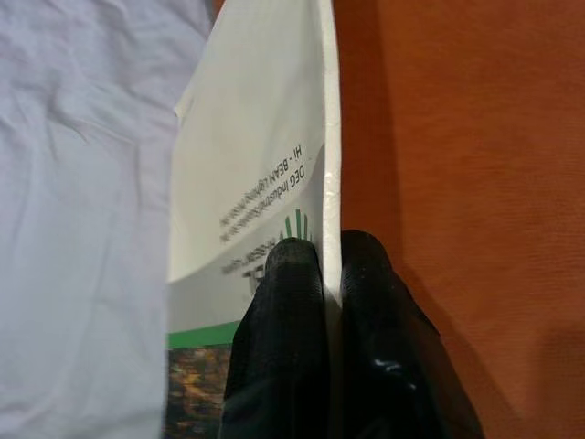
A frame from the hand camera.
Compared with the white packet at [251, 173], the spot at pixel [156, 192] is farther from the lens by 12.2 cm.
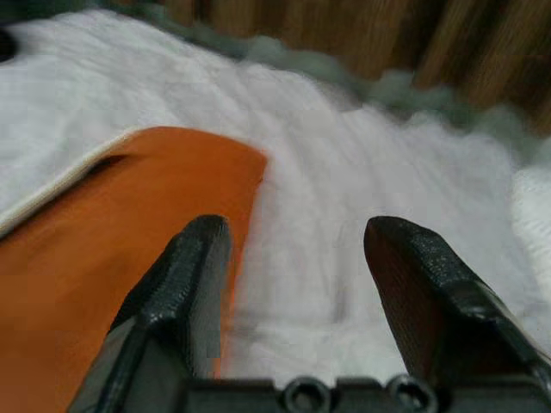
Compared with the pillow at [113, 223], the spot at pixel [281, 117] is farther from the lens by 49.8 cm.
